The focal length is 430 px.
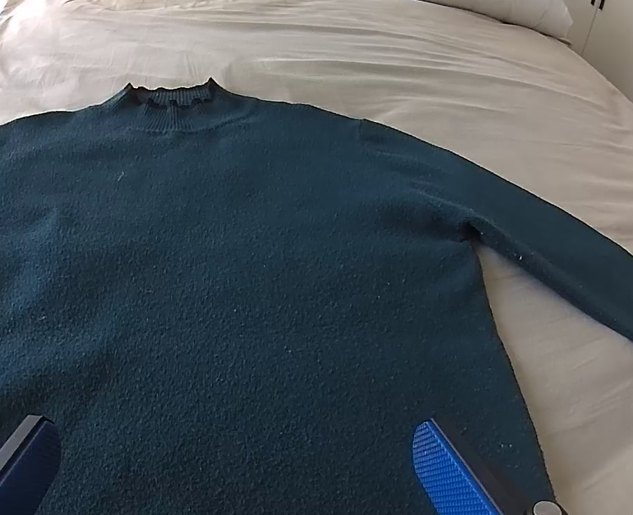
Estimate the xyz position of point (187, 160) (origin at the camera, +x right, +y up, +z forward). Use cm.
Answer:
(-11.9, 9.4, 38.5)

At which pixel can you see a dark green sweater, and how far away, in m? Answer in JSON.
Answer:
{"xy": [181, 295], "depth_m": 0.290}

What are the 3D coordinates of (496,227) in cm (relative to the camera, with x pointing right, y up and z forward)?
(16.8, 3.0, 37.2)

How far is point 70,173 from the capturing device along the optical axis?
358mm

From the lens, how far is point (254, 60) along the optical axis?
1.922 feet

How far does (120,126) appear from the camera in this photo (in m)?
0.423

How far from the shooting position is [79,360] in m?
0.241

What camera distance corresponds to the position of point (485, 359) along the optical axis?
0.985 feet

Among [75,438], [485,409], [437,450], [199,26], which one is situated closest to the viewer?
[437,450]

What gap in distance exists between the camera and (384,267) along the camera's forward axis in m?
0.341

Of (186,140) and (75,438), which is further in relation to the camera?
(186,140)

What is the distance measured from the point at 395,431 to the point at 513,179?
1.084 feet

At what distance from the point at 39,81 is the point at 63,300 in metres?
0.443

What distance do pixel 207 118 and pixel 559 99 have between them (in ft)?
1.855

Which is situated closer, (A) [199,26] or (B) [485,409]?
(B) [485,409]

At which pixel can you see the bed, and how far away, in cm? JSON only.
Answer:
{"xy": [388, 59], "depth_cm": 62.9}

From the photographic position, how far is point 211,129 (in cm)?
43.5

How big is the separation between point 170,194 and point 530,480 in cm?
35.9

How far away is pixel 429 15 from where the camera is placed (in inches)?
33.20
